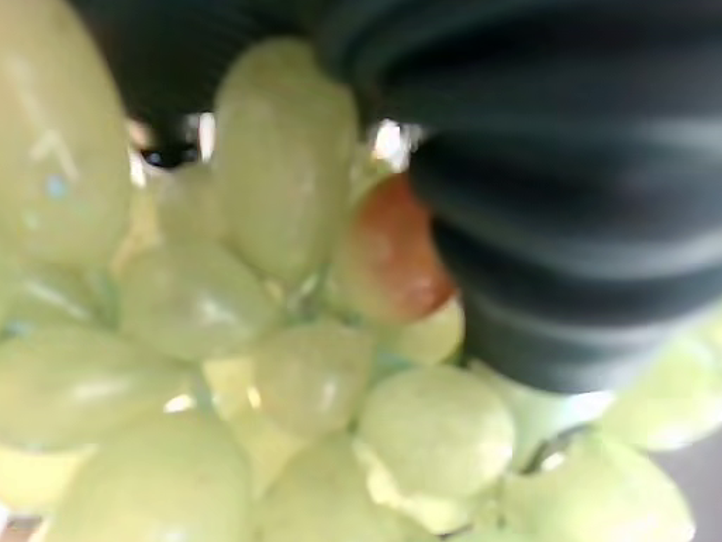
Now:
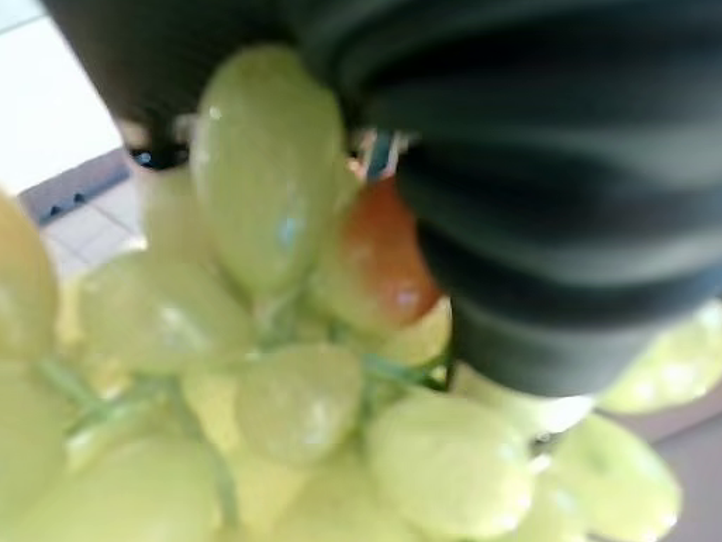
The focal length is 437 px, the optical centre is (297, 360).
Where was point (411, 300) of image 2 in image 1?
moved
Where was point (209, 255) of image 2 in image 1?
moved
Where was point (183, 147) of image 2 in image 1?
on the gripper
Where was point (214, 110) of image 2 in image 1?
moved
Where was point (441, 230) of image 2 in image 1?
on the gripper
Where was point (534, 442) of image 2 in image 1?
on the gripper
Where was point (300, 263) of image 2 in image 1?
moved
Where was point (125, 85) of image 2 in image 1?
on the gripper
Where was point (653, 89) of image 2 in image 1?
on the gripper
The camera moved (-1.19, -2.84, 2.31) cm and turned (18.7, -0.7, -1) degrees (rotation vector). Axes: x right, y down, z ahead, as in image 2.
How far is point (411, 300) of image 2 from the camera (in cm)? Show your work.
Match in image 1: it moved, so can't triangulate
Depth ≈ 6.1 cm
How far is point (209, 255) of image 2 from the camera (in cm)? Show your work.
Match in image 1: it moved, so can't triangulate
Depth ≈ 6.8 cm
